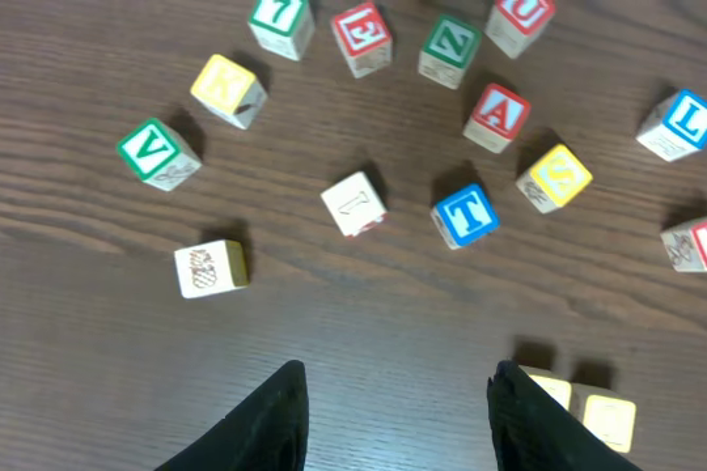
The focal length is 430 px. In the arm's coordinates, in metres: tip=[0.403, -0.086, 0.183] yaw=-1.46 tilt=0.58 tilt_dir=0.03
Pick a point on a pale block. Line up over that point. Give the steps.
Pale block: at (211, 266)
Going straight down, the gripper lands at: (377, 321)
Gap right in the picture ≈ -0.100 m
Gap up in the picture ≈ 0.034 m
Picture right, in the arm's axes = (cos(yaw), sin(yaw)) = (cos(-1.46), sin(-1.46)) = (0.111, -0.994)
Picture up, in the arm's axes = (-sin(yaw), cos(yaw)) = (0.994, 0.111)
Move = gap right * picture right + gap up * picture up = -0.100 * (0.111, -0.994) + 0.034 * (0.994, 0.111) = (0.023, 0.103) m
New position = tip + move = (0.403, -0.086) + (0.023, 0.103) = (0.426, 0.017) m
Distance to move = sqrt(0.023^2 + 0.103^2) = 0.106 m
Lined up to begin with (within 0.02 m)? 0.106 >= 0.02, so no
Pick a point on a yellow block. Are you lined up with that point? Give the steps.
Yellow block: at (225, 80)
Going straight down, the gripper lands at: (377, 321)
Gap right in the picture ≈ -0.097 m
Gap up in the picture ≈ 0.150 m
Picture right, in the arm's axes = (cos(yaw), sin(yaw)) = (cos(-1.46), sin(-1.46)) = (0.111, -0.994)
Picture up, in the arm's axes = (-sin(yaw), cos(yaw)) = (0.994, 0.111)
Move = gap right * picture right + gap up * picture up = -0.097 * (0.111, -0.994) + 0.150 * (0.994, 0.111) = (0.138, 0.113) m
New position = tip + move = (0.403, -0.086) + (0.138, 0.113) = (0.541, 0.027) m
Distance to move = sqrt(0.138^2 + 0.113^2) = 0.178 m
Lined up (within 0.02 m)? 0.178 >= 0.02, so no
